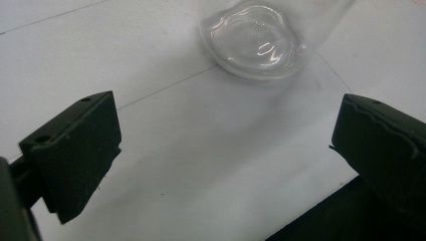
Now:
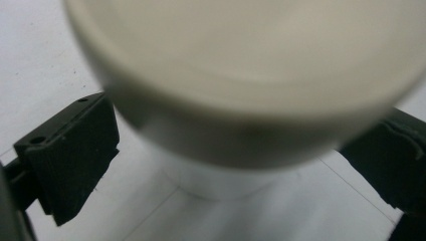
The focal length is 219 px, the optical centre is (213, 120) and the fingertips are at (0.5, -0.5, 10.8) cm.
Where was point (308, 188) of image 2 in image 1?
[325, 98]
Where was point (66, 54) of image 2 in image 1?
out of view
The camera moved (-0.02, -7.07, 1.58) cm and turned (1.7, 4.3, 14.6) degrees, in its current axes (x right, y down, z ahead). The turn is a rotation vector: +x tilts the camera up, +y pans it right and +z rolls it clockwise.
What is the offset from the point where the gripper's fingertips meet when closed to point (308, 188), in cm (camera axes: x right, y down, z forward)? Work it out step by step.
In image 1: (325, 98)
Lens distortion: small
Corrected for the turn = (325, 98) rotated by (-1.7, -4.3, -14.6) degrees = (297, 81)
Disparity in y = 81 - 188 = -107 px
Pixels from centre = 81 - 120 = -39 px
Depth = (focal length * move down - pixels from centre * move ahead) / disparity = (219 * (-7.07) - (-39) * 1.58) / (-107) = (-1548.33 - (-61.62)) / (-107) = -1486.71 / (-107) = 13.9 cm
Right of the camera = (x - centre x) * depth / focal length = (308 - 213) * 13.9 / 219 = 6.0 cm
Down from the camera = (y - centre y) * depth / focal length = (188 - 120) * 13.9 / 219 = 4.3 cm
From the fingertips = (right, down, depth) - fingertips = (6.0, 4.3, 13.9) - (0.5, -0.5, 10.8) = (5.5, 4.8, 3.1) cm
Between the fingers? no
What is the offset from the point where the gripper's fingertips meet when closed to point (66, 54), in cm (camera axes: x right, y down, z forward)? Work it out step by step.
In image 1: out of view, so can't triangulate
Depth by eye ~ 17.5 cm
Right of the camera = (x - centre x) * depth / focal length = (66 - 213) * 17.5 / 219 = -11.7 cm
Down from the camera = (y - centre y) * depth / focal length = (54 - 120) * 17.5 / 219 = -5.3 cm
From the fingertips = (right, down, depth) - fingertips = (-11.7, -5.3, 17.5) - (0.5, -0.5, 10.8) = (-12.2, -4.8, 6.7) cm
Between the fingers? no
